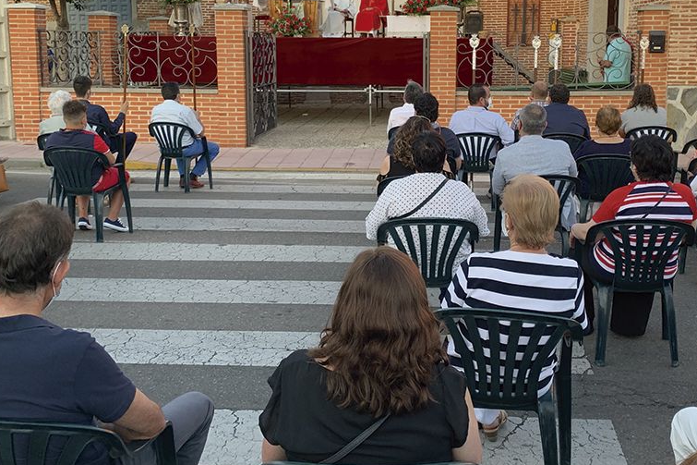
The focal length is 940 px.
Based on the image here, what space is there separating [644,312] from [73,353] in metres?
4.12

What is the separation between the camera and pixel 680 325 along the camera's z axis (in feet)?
20.1

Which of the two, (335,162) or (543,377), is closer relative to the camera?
(543,377)

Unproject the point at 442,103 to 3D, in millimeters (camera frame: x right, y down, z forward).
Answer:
(1532, -2100, 15181)

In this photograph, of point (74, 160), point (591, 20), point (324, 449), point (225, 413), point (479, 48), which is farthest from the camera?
point (591, 20)

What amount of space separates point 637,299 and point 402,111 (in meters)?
4.43

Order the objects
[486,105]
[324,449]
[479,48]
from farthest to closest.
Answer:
[479,48]
[486,105]
[324,449]

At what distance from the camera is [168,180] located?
11.7 meters

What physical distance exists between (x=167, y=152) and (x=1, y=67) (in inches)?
246

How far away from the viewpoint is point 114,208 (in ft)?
29.5

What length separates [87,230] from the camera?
8996mm

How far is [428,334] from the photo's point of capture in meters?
2.61

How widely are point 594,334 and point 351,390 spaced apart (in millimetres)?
3770

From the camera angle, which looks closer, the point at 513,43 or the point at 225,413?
the point at 225,413

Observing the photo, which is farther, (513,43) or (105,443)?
(513,43)

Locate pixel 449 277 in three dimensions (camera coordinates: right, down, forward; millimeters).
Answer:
(604, 271, 5606)

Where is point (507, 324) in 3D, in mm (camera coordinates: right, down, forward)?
(627, 364, 3681)

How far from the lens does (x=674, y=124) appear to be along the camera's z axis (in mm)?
14958

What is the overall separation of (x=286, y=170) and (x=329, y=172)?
592 millimetres

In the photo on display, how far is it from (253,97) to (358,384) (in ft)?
43.9

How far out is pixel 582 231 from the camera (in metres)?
5.54

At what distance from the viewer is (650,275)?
17.8ft

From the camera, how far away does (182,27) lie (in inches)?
703
